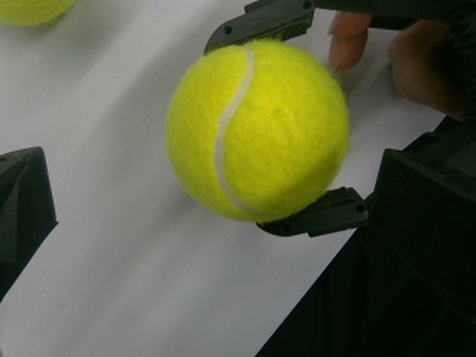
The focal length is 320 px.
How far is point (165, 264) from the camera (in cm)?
19.0
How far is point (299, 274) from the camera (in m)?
0.202
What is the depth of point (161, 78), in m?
0.182
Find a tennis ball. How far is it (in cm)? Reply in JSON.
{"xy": [258, 127], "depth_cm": 9.4}
